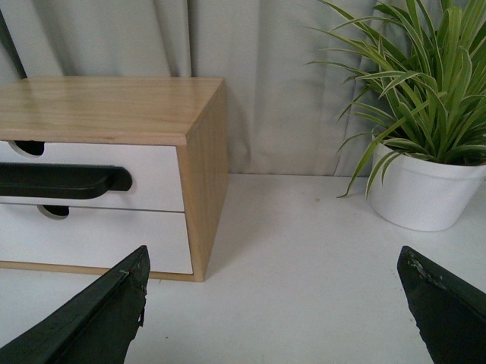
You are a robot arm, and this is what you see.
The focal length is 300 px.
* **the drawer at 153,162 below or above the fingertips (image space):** Above.
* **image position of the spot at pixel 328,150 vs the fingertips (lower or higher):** Higher.
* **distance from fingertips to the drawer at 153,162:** 229 millimeters.
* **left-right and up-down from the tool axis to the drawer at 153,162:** Left 99 millimeters and down 62 millimeters.
